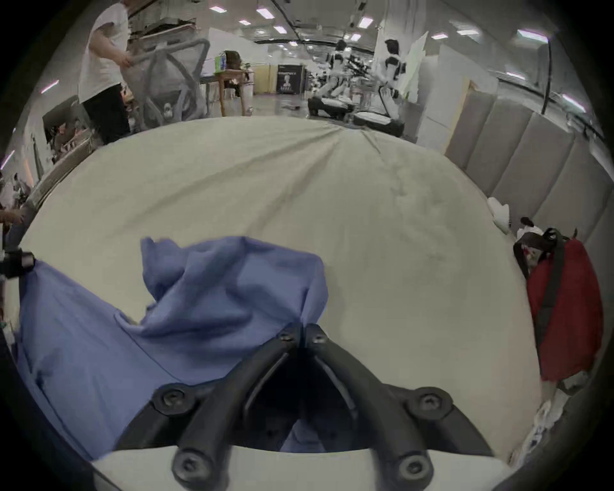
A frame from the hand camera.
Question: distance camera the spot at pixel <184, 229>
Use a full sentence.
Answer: Relative to the camera, the spot at pixel <184, 229> sits at a depth of 6.8 in.

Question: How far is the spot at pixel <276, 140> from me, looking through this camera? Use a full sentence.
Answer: Relative to the camera, the spot at pixel <276, 140> sits at a depth of 14.2 in.

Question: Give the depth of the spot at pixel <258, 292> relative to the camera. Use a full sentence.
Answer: Relative to the camera, the spot at pixel <258, 292> sits at a depth of 5.1 in.

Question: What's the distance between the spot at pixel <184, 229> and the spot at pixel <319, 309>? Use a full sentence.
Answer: The Euclidean distance from the spot at pixel <184, 229> to the spot at pixel <319, 309> measures 6.5 in.

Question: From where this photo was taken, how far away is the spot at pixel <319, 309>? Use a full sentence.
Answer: Relative to the camera, the spot at pixel <319, 309> sits at a depth of 5.0 in.

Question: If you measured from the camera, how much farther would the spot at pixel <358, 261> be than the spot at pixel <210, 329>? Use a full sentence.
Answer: The spot at pixel <358, 261> is farther from the camera than the spot at pixel <210, 329> by 2.3 in.

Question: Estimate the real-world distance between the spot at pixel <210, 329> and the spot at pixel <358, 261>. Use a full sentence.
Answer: The distance of the spot at pixel <210, 329> from the spot at pixel <358, 261> is about 5.6 in.

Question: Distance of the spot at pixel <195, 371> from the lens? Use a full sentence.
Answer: The depth of the spot at pixel <195, 371> is 3.7 in.

